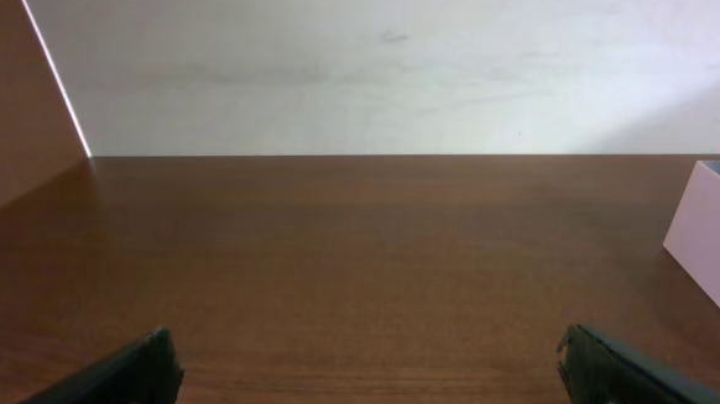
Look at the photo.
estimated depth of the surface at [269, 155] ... 65.8 cm
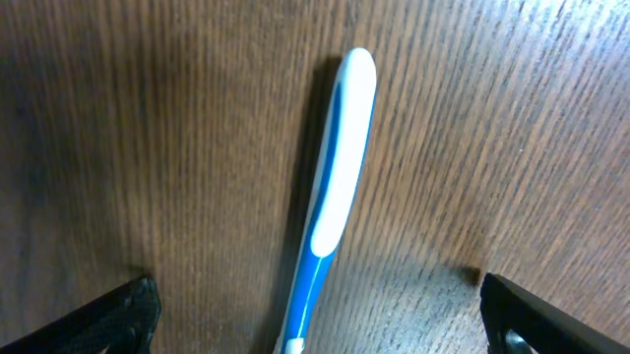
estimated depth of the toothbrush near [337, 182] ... 7.2 cm
